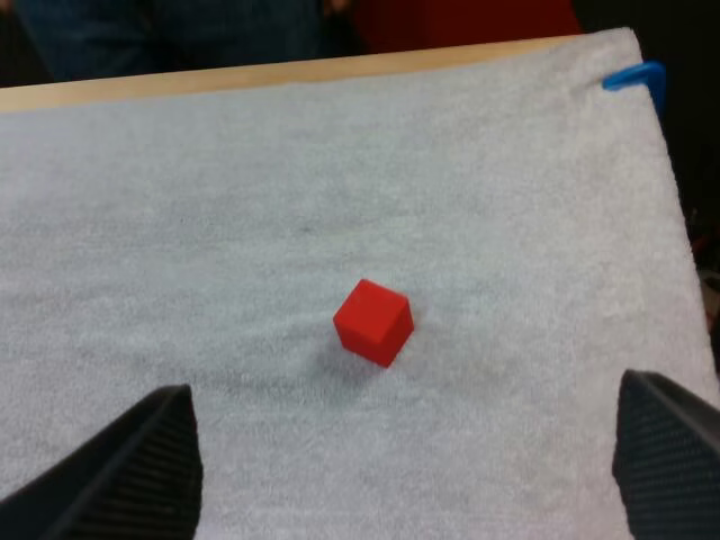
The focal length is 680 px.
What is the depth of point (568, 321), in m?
0.484
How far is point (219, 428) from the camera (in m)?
0.476
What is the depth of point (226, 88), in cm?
69.1
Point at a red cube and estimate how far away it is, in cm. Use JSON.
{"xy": [374, 321], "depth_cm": 46.3}
